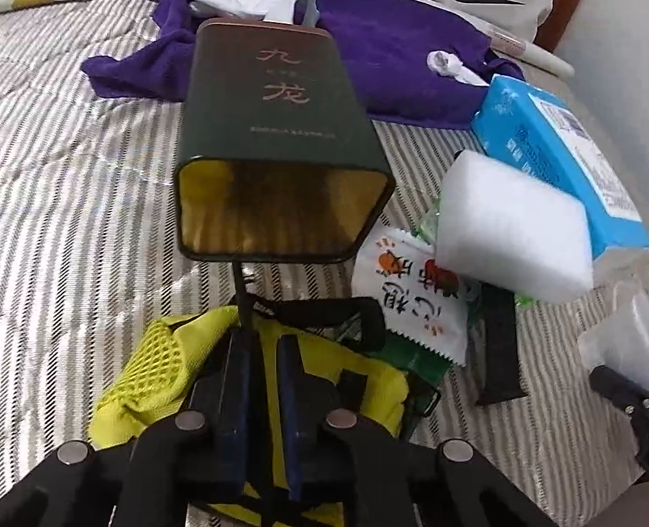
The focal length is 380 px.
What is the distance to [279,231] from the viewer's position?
153mm

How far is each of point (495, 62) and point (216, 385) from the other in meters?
0.410

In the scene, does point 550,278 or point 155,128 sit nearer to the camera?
point 550,278

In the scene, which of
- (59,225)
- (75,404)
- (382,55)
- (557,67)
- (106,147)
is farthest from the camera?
(557,67)

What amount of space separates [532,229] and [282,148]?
4.39 inches

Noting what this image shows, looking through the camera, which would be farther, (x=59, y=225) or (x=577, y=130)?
(x=577, y=130)

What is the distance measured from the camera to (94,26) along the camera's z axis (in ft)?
0.816

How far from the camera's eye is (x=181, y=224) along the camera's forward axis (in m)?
0.140

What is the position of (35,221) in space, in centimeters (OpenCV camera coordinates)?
(-14.1, -2.0, 14.6)

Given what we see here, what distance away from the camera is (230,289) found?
15.9cm

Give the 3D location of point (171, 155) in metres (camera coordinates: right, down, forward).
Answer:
(-0.083, -0.060, 0.191)

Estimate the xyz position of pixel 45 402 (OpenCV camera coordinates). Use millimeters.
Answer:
(-106, 57, 110)

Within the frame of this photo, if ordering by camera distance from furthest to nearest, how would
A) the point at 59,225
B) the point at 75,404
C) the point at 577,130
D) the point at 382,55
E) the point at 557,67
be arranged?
the point at 557,67
the point at 382,55
the point at 577,130
the point at 59,225
the point at 75,404

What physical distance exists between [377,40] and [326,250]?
0.898 feet

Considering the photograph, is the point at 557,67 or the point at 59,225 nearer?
the point at 59,225

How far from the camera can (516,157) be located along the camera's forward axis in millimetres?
241

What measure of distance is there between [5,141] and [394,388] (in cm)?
25.2

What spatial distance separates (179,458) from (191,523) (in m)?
0.074

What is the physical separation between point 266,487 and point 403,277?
11.0cm

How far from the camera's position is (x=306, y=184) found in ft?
0.429

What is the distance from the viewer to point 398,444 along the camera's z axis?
0.244 feet

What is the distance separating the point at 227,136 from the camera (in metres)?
0.119

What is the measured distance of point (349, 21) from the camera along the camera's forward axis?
1.117 feet
